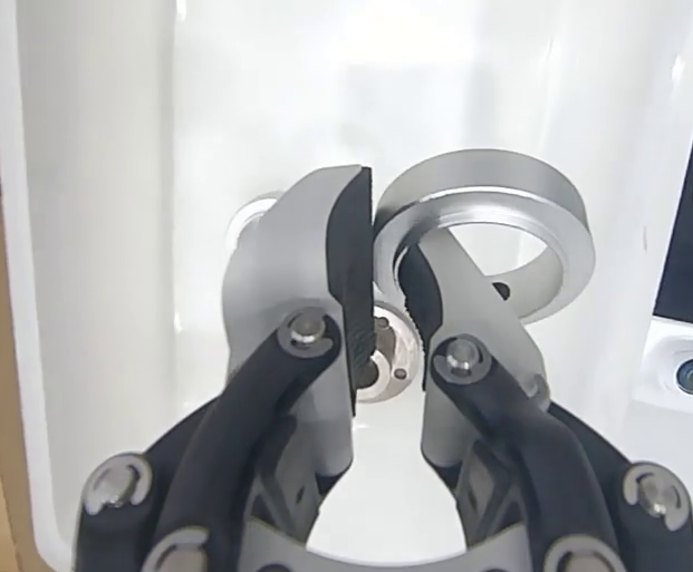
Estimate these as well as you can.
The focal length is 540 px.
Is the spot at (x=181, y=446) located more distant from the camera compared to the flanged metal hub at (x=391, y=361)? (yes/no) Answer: No
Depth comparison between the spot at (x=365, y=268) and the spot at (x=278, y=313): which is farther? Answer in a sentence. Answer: I'd go with the spot at (x=365, y=268).
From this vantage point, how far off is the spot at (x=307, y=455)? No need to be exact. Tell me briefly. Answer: 4 inches from the camera.
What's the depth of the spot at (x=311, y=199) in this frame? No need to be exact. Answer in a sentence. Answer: Its depth is about 4 inches.
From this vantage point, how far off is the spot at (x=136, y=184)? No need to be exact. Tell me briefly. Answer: 10 inches.
